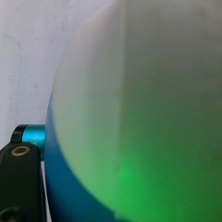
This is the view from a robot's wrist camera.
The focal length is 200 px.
From where this photo was taken, how far away is the spot at pixel (x=4, y=50), in inches? Round it.
12
camera to the spot at pixel (x=33, y=11) distance pls
Answer in inches. Round it.
13
What's the depth to the spot at pixel (x=42, y=26), in inches? Round it.
13
The spot at pixel (x=44, y=46) — depth, in inches? Round it.
12
